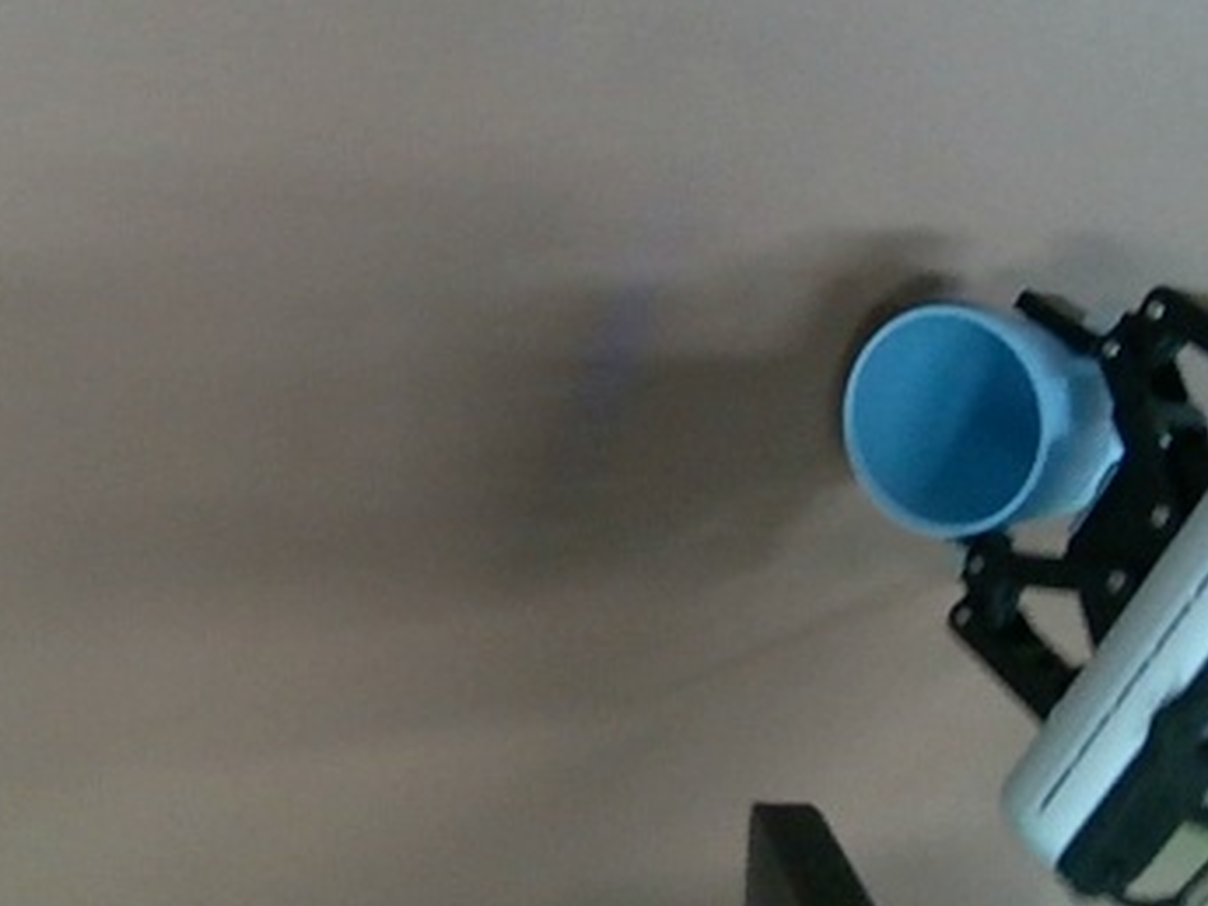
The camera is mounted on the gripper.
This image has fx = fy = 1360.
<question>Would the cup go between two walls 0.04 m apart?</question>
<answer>no</answer>
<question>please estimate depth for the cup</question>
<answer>From where the picture was taken, the cup is about 0.479 m away.</answer>
